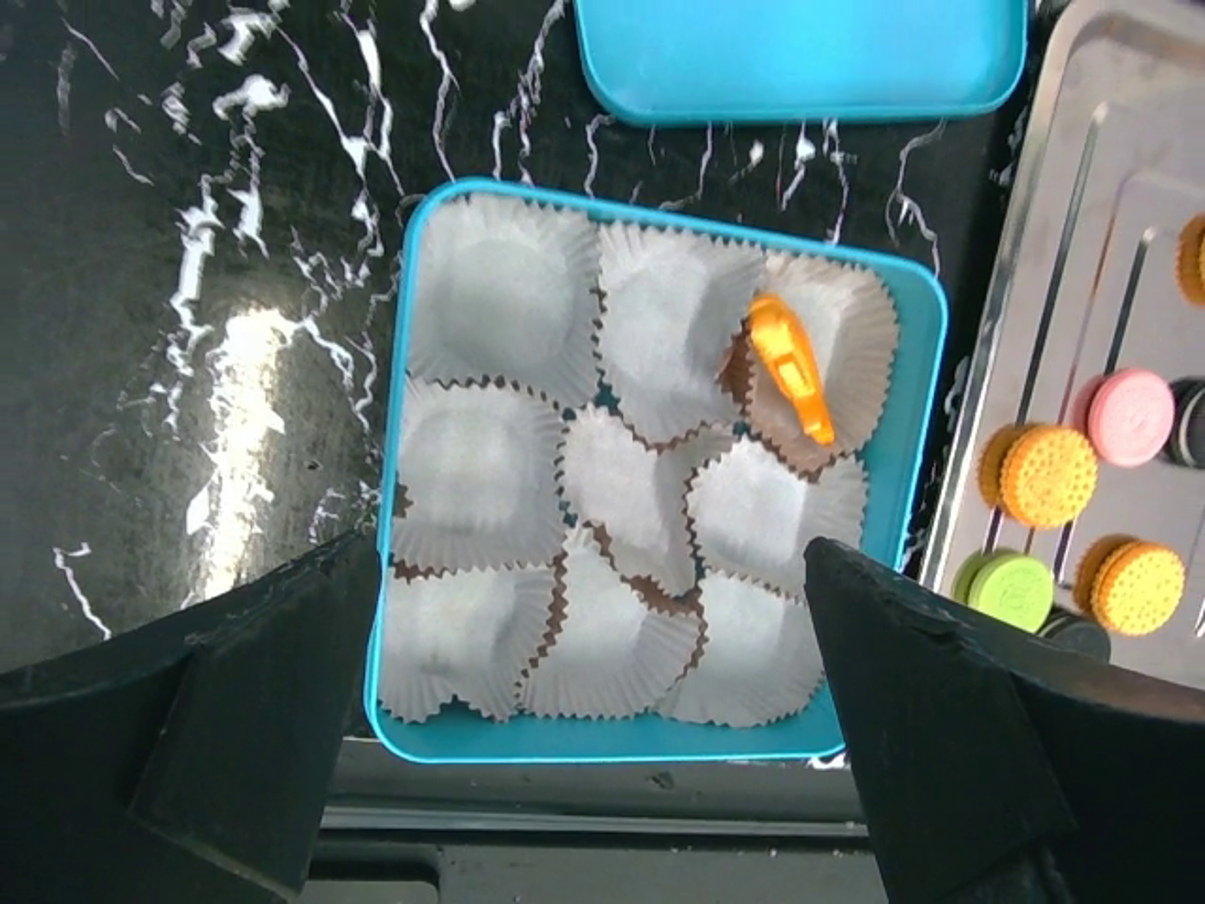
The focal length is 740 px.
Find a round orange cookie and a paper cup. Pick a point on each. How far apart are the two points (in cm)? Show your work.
Round orange cookie: at (1047, 475), depth ≈ 33.2 cm
Paper cup: at (509, 264), depth ≈ 26.3 cm
Offset in the image plane ≈ 24.9 cm
Depth offset = 33.2 − 26.3 = 6.9 cm
Straight-line distance = √(offset in the image plane² + depth offset²) = √(24.9² + 6.9²) = 25.8 cm
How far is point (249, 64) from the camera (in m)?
0.24
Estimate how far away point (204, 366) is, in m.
0.25
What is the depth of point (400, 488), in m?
0.25
